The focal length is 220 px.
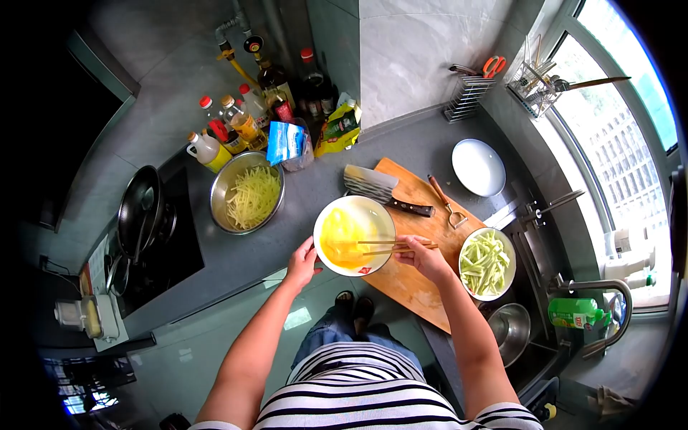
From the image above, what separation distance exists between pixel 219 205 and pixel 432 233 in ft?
2.02

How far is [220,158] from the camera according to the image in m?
0.58

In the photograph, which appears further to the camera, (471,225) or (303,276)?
(471,225)

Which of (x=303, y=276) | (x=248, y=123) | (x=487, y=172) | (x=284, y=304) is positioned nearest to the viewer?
(x=284, y=304)

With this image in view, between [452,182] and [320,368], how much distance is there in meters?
0.61

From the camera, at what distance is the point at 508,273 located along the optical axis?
527 millimetres

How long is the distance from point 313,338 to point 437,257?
409mm

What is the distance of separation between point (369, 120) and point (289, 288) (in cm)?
50.9

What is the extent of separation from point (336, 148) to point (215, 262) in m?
0.51

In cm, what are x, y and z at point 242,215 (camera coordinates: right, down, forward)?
(-31.6, -2.1, 58.5)

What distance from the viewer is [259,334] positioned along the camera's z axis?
0.34 metres

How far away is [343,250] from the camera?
0.55 m

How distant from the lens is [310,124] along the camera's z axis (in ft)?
2.48

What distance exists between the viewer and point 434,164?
25.66 inches

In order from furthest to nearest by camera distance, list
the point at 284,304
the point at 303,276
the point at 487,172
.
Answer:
the point at 487,172, the point at 303,276, the point at 284,304

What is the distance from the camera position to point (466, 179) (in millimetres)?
599

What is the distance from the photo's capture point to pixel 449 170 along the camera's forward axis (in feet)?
2.09

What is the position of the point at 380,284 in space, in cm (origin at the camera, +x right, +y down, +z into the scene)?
(7.5, 15.9, 55.5)

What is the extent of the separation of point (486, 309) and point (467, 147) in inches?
26.54

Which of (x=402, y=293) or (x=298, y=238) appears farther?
(x=298, y=238)

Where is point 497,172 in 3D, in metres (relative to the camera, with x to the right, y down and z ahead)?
(0.476, -0.167, 0.596)

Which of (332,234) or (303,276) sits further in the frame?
(332,234)

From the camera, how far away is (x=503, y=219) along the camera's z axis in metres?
0.60
